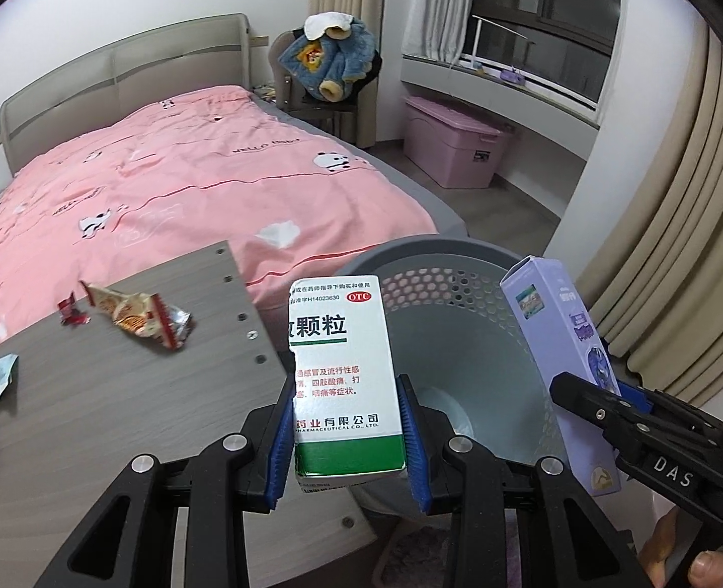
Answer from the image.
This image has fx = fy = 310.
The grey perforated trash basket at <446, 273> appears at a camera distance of 32.5 centimetres.
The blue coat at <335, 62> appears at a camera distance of 111.5 centimetres.
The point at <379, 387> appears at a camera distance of 10.0 centimetres.
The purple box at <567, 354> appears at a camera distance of 14.1 centimetres.
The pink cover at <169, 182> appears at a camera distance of 47.9 centimetres.
